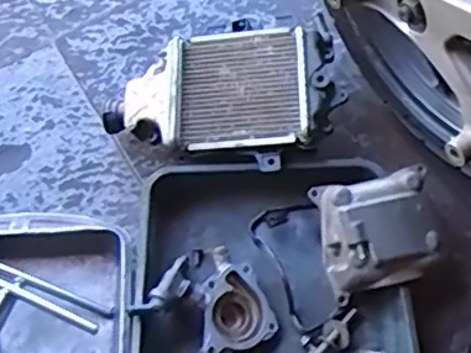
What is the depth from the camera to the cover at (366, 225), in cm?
73.5
